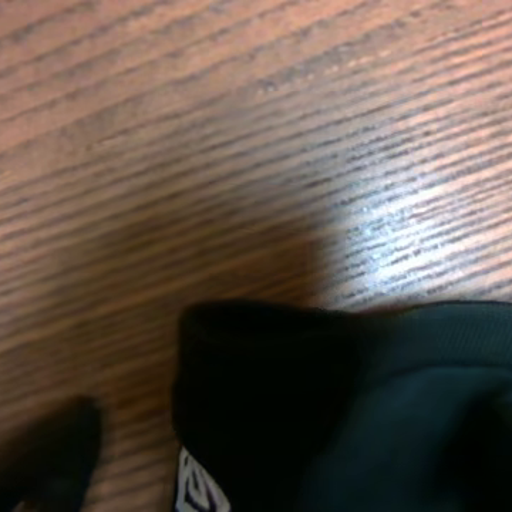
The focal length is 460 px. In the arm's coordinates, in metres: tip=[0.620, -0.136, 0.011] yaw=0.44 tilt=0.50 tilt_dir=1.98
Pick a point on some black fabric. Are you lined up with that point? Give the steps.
Black fabric: pixel (330, 400)
Spot straight below the gripper: (296, 414)
Error right in the image ≈ 0.007 m
Error up in the image ≈ 0.003 m
Image right, in the arm's axes = (cos(yaw), sin(yaw)) = (cos(0.44), sin(0.44)) = (0.905, 0.426)
Image up, in the arm's axes = (-sin(yaw), cos(yaw)) = (-0.426, 0.905)
Move = error right × image right + error up × image up = 0.007 × (0.905, 0.426) + 0.003 × (-0.426, 0.905) = (0.005, 0.006) m
Target = tip + move = (0.620, -0.136) + (0.005, 0.006) = (0.625, -0.130) m
Distance to move = √(0.005² + 0.006²) = 0.008 m
Lined up (within 0.02 m)? 0.008 < 0.02, so yes
